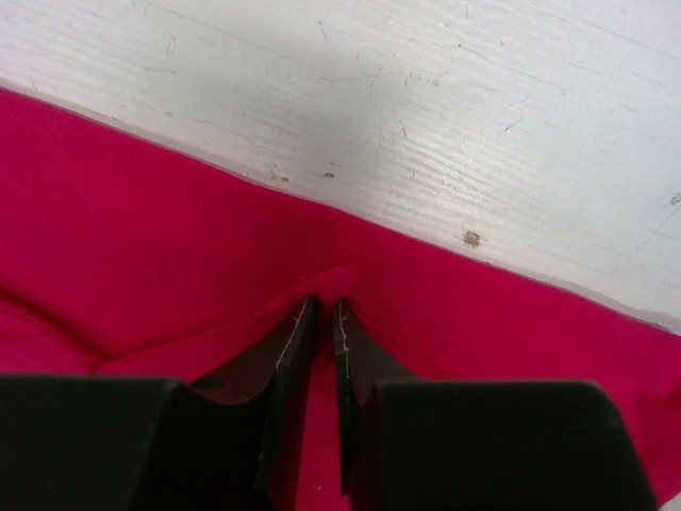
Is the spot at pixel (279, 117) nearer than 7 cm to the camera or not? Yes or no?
No

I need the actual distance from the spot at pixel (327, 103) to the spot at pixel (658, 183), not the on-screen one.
11.8 cm

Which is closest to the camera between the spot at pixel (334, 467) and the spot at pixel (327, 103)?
The spot at pixel (327, 103)

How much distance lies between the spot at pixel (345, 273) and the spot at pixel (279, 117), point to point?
5.7 cm

